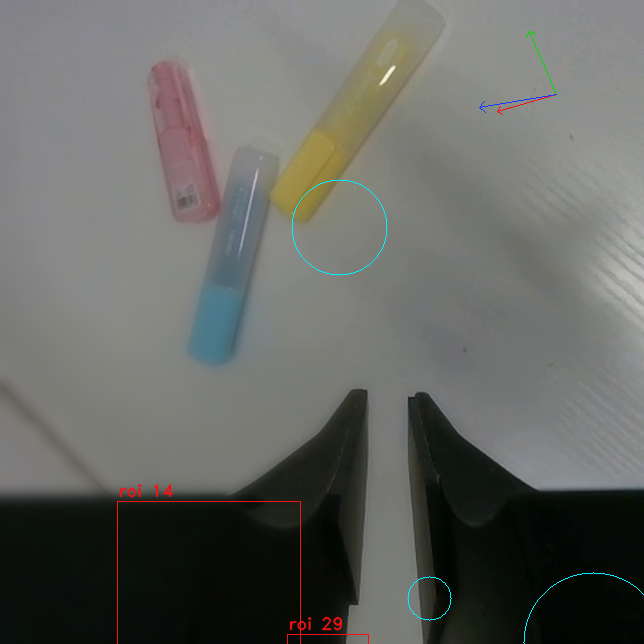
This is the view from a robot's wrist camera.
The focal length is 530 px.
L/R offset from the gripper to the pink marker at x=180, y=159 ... 4.3 inches to the left
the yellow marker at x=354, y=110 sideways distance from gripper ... 0.6 inches to the left
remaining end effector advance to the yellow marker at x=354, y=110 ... 6.2 inches
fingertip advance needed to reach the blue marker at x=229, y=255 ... 5.1 inches
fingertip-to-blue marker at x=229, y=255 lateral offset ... 3.3 inches to the left
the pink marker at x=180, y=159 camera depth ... 10.9 inches
